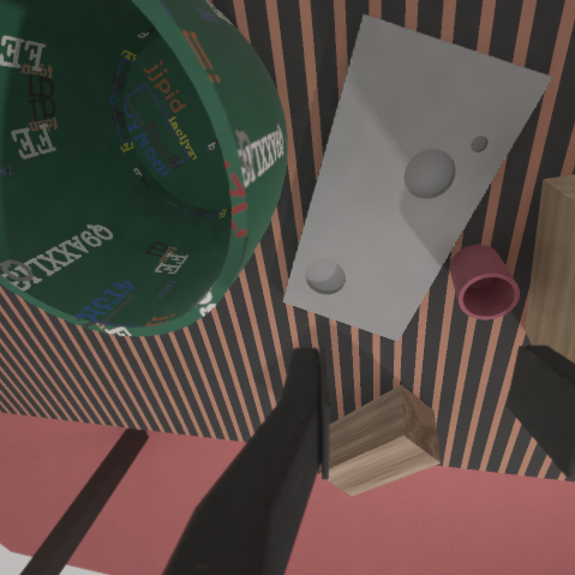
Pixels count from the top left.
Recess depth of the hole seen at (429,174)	7 mm
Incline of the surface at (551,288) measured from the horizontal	90 degrees
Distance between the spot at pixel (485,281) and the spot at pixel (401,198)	76 mm
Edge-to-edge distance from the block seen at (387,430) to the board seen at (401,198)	53 mm
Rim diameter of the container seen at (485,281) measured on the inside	26 mm
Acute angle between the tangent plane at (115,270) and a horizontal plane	86 degrees
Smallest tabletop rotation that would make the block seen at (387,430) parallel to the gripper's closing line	49 degrees
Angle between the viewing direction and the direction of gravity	36 degrees
